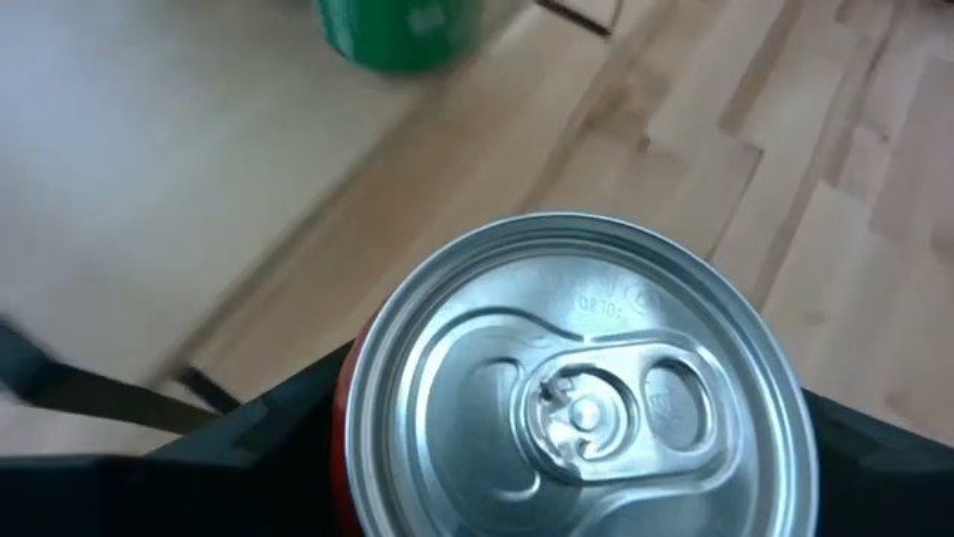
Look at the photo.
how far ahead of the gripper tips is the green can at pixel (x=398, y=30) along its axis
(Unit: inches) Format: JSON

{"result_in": 3}

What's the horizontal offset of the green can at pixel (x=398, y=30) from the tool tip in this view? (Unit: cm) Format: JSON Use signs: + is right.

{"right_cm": -4}

